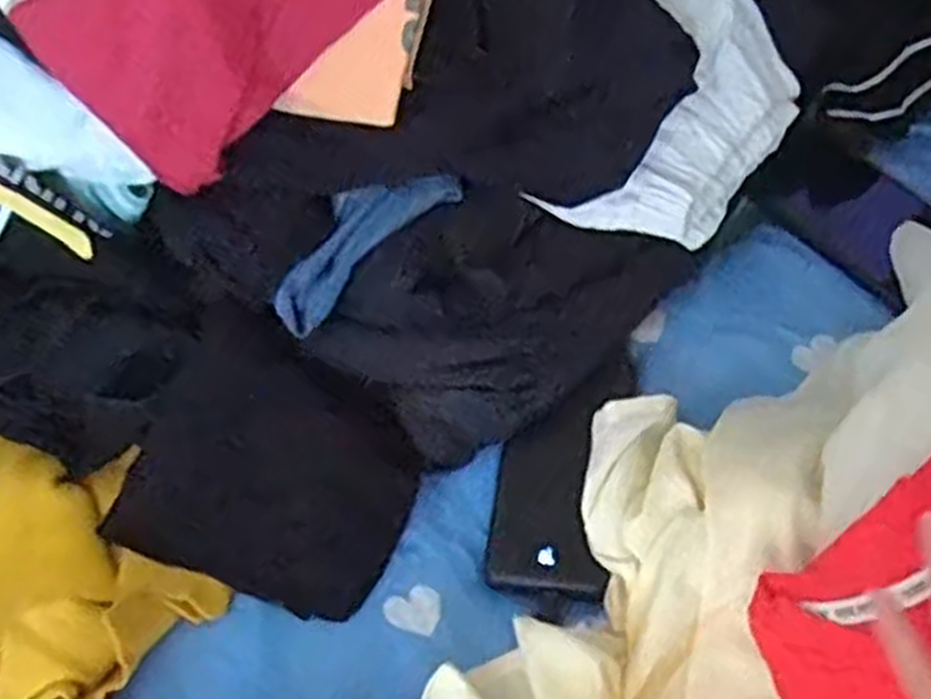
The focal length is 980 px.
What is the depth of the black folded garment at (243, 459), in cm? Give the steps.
Edges: (153, 413), (406, 527)
Physical span ≈ 16.3 cm
Span in the image = sqrt((406 - 153)^2 + (527 - 413)^2) = 277 px
Distance from the camera = focal length * physical span / span in the image = 980 * 16.3 / 277 = 57.7 cm
